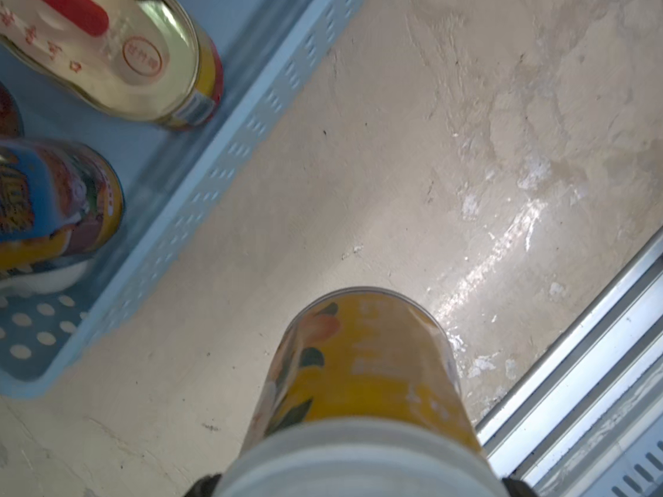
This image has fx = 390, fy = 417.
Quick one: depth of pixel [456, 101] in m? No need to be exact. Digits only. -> 0.24
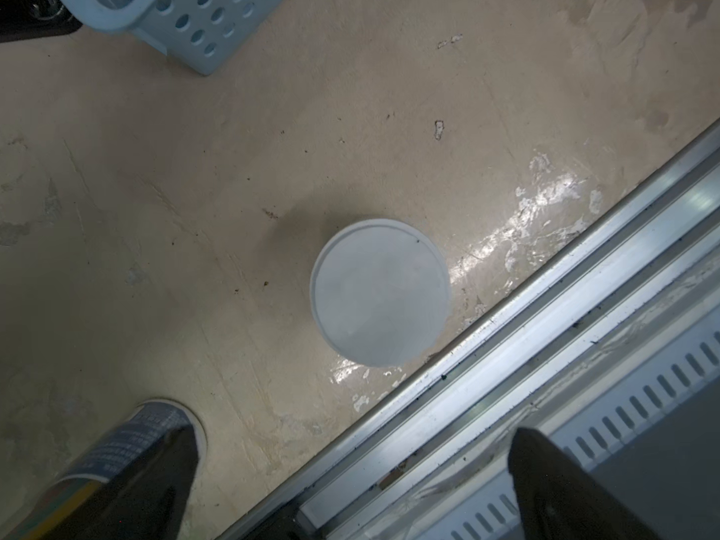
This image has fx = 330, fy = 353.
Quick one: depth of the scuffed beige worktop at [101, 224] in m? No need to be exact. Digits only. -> 0.22
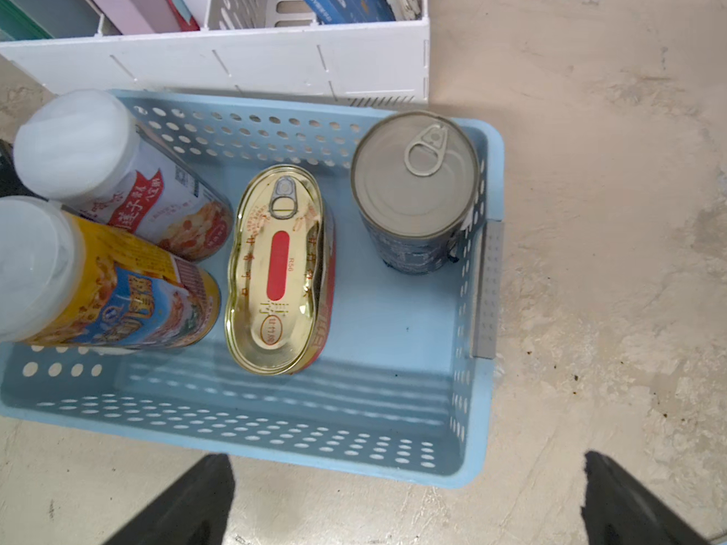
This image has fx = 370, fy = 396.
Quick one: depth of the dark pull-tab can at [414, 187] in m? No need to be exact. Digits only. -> 0.21
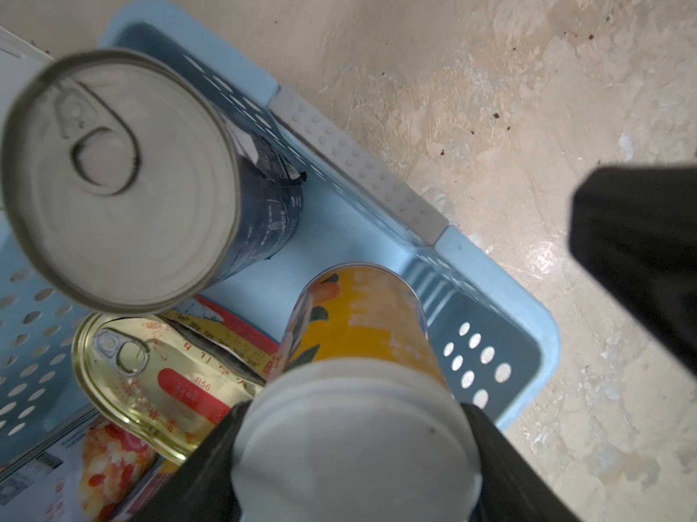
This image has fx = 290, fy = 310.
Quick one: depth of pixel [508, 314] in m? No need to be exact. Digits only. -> 0.10
